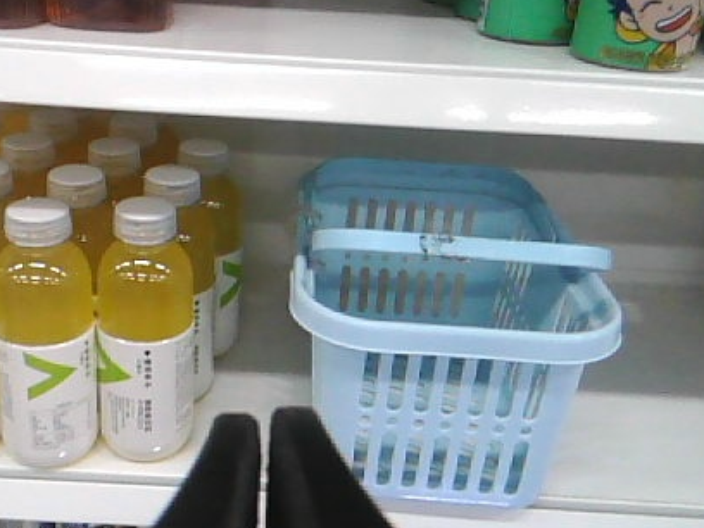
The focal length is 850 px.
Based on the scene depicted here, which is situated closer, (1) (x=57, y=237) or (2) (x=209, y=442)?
(2) (x=209, y=442)

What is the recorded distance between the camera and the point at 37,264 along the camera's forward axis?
512 mm

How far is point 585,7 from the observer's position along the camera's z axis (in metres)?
0.489

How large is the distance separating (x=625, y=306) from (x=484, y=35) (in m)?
0.419

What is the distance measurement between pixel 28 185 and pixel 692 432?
1.771ft

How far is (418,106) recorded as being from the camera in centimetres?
46.0

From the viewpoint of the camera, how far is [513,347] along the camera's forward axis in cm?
49.8

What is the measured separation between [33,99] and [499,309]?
423 millimetres

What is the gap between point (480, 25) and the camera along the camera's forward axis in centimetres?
55.2

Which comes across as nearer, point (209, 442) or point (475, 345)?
point (209, 442)

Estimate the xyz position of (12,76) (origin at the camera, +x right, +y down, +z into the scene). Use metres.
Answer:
(-0.178, -0.099, 0.435)

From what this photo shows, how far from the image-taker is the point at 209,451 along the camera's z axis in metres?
0.101

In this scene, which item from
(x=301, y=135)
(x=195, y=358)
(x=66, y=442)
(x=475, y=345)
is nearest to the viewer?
(x=475, y=345)

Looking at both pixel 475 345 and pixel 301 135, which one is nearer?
pixel 475 345

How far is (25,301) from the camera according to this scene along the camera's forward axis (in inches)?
20.25

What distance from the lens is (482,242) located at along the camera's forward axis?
495 mm

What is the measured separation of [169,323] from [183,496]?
468 mm

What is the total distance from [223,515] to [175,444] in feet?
1.733

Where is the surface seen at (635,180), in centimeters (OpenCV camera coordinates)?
(27.8, -8.3, 88.0)

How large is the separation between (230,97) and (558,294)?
0.281 m

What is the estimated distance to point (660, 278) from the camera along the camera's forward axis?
3.018 feet

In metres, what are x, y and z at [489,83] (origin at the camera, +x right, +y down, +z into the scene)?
(0.071, -0.095, 0.458)

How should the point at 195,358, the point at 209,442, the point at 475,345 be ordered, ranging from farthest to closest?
the point at 195,358, the point at 475,345, the point at 209,442
